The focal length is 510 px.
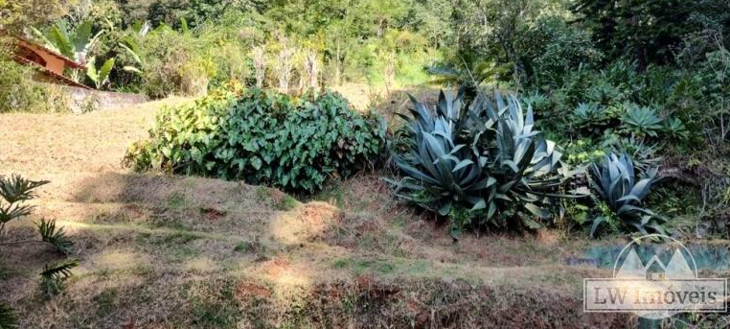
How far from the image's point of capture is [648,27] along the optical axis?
32.6 feet

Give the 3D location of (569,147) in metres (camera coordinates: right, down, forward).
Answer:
(2.43, -0.21, 6.09)

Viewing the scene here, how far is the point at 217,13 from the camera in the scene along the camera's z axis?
17558 millimetres

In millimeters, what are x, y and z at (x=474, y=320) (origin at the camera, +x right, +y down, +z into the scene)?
(642, 914, 2994)

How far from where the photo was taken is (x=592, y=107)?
6.73 metres

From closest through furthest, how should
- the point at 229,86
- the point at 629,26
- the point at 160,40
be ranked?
the point at 229,86 < the point at 629,26 < the point at 160,40

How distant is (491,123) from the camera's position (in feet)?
16.9

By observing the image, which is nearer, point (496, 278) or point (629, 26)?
point (496, 278)

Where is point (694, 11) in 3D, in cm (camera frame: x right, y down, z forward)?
(564, -263, 879)

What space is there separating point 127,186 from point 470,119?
11.5ft

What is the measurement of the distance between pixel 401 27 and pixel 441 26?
57.3 inches

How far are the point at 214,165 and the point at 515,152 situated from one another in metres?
3.19

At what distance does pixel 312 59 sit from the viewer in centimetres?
899

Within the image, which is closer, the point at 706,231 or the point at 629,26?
the point at 706,231

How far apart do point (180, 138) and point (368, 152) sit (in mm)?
2103

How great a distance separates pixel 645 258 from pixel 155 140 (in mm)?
5115

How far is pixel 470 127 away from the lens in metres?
5.27

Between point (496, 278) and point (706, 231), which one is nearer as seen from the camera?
point (496, 278)

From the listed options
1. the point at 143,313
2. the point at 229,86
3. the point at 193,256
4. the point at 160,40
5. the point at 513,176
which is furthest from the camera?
the point at 160,40

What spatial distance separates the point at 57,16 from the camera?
9.41 metres

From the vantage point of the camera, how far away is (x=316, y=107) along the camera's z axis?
233 inches

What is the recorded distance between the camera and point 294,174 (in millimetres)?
5481

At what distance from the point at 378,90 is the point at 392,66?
1145 mm
